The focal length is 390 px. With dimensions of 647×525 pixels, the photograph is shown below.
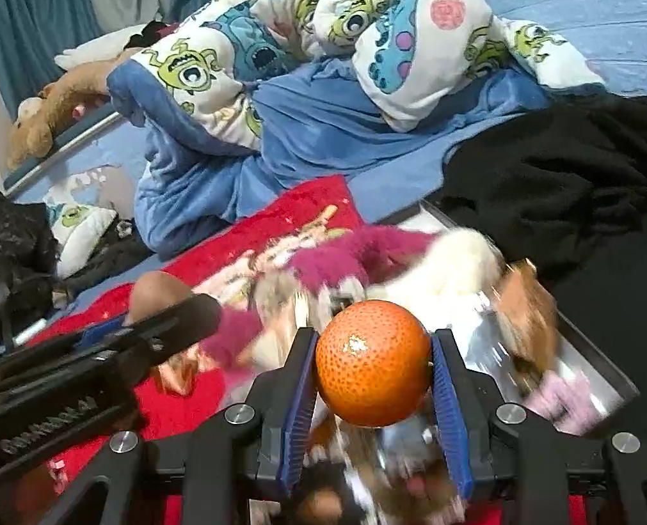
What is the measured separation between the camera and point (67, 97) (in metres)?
1.162

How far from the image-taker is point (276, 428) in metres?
0.076

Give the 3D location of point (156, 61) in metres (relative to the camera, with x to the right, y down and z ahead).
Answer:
(-0.425, -0.480, 0.815)

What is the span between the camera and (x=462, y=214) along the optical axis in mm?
419

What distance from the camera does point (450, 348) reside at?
100 mm

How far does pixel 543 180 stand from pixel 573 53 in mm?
578

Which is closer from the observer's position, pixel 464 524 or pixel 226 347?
pixel 464 524

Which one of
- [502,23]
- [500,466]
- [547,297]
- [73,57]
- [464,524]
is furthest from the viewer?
[73,57]

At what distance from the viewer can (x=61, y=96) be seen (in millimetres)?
1157

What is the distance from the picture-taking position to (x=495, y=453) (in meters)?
0.066

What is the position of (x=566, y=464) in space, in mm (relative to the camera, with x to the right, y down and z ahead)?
(46, 41, 59)

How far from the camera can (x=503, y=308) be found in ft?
0.597

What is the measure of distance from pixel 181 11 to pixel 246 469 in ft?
6.977

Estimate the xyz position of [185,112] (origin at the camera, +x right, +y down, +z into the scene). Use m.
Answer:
(-0.326, -0.336, 0.821)

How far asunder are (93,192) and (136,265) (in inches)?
21.33

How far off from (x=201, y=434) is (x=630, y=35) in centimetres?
82.4

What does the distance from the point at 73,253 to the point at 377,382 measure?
1413 millimetres

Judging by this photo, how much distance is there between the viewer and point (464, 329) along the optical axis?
18.7cm

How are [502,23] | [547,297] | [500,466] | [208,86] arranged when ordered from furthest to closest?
[208,86] > [502,23] > [547,297] > [500,466]

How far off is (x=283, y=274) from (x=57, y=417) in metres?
0.201

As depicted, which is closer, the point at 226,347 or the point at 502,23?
the point at 226,347

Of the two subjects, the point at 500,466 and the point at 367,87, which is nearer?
the point at 500,466

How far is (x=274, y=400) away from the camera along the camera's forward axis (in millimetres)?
85
